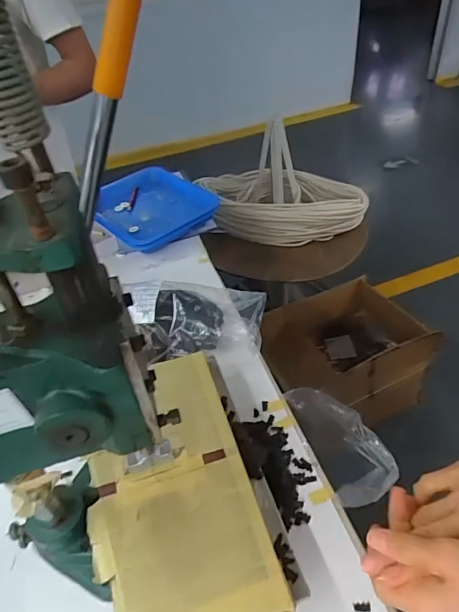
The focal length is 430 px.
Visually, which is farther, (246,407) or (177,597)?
(246,407)

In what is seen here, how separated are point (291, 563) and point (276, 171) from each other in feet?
4.479

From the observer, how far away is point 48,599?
1.485 feet

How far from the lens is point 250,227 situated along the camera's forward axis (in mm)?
1487

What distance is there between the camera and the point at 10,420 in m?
0.309

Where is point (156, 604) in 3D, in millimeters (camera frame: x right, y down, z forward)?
(-64, 263, 381)

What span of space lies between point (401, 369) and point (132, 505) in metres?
1.015

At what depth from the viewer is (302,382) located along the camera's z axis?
57.89 inches

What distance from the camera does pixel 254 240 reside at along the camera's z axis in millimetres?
1507

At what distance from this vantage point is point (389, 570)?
0.316 meters

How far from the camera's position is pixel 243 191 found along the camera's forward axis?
1.690 metres

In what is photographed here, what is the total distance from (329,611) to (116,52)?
0.522 meters

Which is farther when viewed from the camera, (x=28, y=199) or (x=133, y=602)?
(x=133, y=602)

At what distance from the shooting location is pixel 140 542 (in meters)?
0.421

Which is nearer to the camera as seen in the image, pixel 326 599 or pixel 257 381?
pixel 326 599

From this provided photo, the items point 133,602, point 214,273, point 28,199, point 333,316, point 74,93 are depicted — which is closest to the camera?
point 28,199

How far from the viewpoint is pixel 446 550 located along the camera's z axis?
0.284 meters

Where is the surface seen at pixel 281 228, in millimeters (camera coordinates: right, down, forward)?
(176, -265, 1475)

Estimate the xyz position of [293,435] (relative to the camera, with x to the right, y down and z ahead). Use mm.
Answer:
(84, 169, 564)

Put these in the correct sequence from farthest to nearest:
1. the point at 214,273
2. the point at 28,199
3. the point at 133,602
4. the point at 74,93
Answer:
the point at 74,93 → the point at 214,273 → the point at 133,602 → the point at 28,199

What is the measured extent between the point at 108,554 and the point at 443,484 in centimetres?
31.5

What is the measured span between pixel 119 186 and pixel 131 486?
836 millimetres

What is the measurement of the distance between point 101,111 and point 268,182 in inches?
53.45
